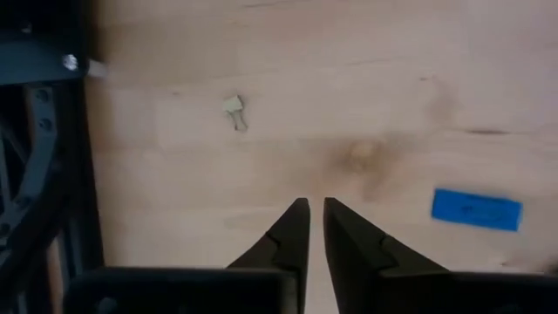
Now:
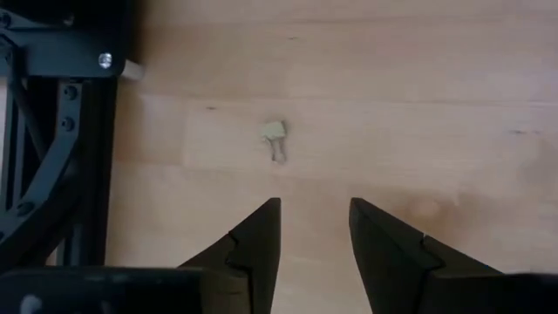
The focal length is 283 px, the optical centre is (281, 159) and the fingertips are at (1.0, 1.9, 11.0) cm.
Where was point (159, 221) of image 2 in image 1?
[147, 201]
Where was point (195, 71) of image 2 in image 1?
[155, 62]
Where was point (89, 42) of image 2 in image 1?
[50, 47]
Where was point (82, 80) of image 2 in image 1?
[51, 84]
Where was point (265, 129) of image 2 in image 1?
[225, 105]
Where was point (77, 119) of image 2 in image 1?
[53, 120]
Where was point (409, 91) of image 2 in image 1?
[337, 56]
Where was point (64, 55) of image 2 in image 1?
[29, 62]
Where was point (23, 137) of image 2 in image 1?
[1, 144]
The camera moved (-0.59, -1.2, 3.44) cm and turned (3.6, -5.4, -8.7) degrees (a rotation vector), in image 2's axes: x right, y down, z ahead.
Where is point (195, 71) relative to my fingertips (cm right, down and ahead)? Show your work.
Match in image 1: (155, 62)
Lens distortion: small
Without the rotation = (155, 62) rotated by (-3.6, 5.4, 8.7) degrees = (202, 69)
Shift in x = 202 - 195 = 7 px, too small to triangulate
Estimated depth ~ 18.7 cm
Right of the camera = (x - centre x) * depth / focal length = (195 - 281) * 18.7 / 283 = -5.7 cm
Down from the camera = (y - centre y) * depth / focal length = (71 - 159) * 18.7 / 283 = -5.8 cm
From the fingertips = (right, down, depth) - fingertips = (-5.7, -5.8, 18.7) - (1.0, 1.9, 11.0) = (-6.7, -7.7, 7.7) cm
Between the fingers? no
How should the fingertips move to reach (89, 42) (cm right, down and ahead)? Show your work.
Match in image 1: (50, 47)
Lens distortion: small
Without the rotation = (50, 47) rotated by (-3.6, 5.4, 8.7) degrees = (112, 45)
Shift in x = 112 - 89 = 23 px
Pixels from centre = 112 - 281 = -169 px
Depth = (focal length * move right - pixels from centre * move ahead) / shift = (283 * (-0.59) - (-169) * 3.44) / 23 = (-166.97 - (-581.36)) / 23 = 414.39 / 23 = 18.0 cm
Right of the camera ~ -12.4 cm
Down from the camera ~ -7.6 cm
From the fingertips = (right, down, depth) - fingertips = (-12.4, -7.6, 18.0) - (1.0, 1.9, 11.0) = (-13.4, -9.5, 7.0) cm
Between the fingers? no
